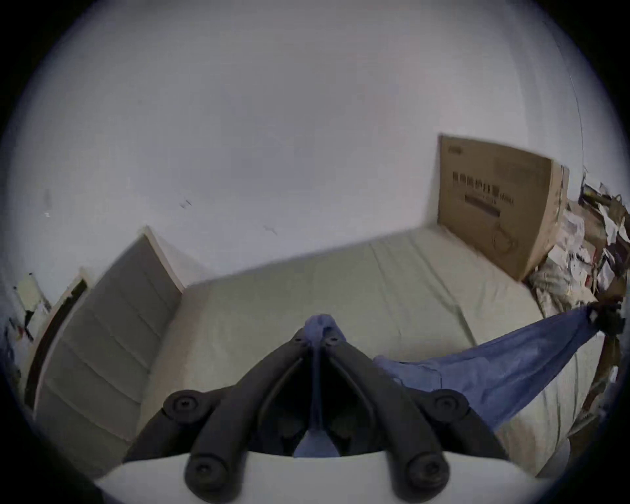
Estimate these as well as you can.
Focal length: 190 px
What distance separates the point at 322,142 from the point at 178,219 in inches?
It's about 28.0 in.
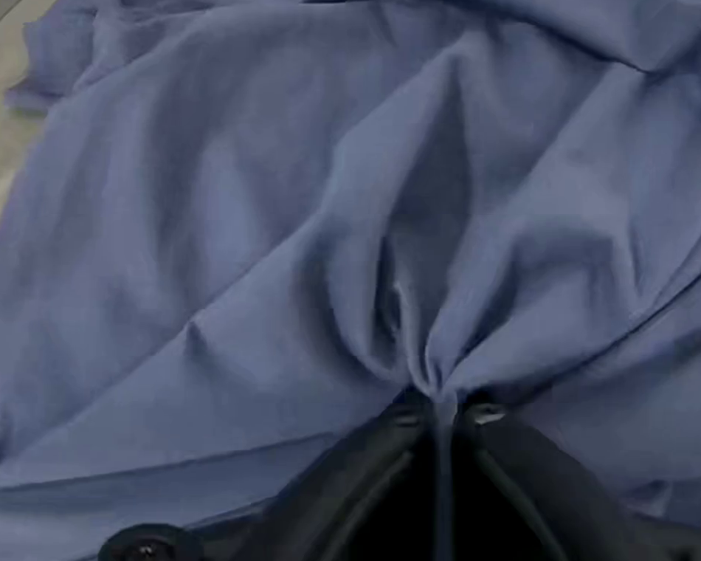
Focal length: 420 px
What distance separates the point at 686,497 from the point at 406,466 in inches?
It's about 4.9 in.
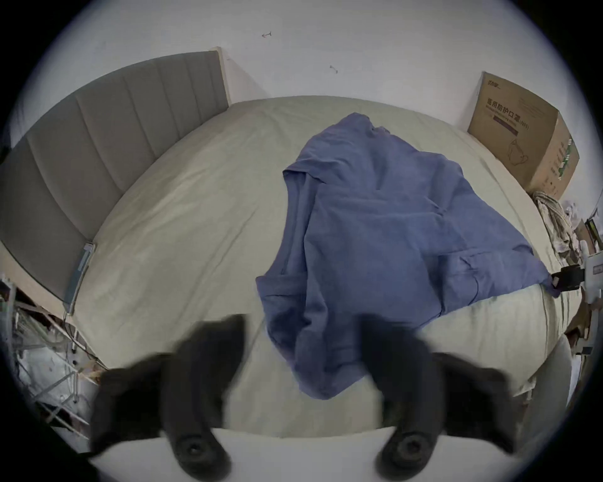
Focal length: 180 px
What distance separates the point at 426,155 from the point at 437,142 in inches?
It's about 12.1 in.
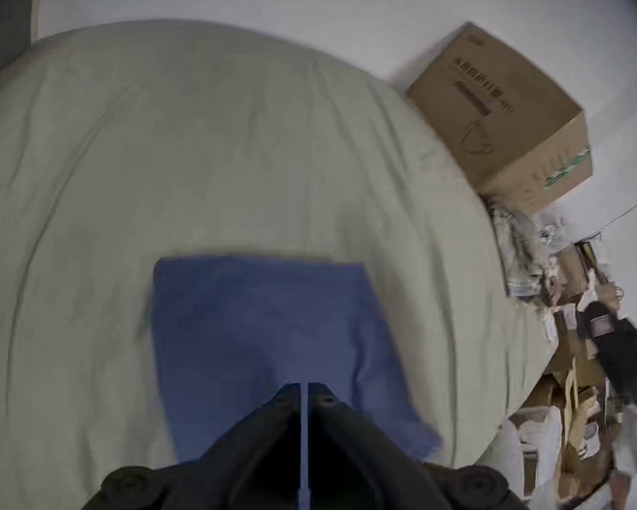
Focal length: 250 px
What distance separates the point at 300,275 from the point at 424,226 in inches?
It's about 10.3 in.
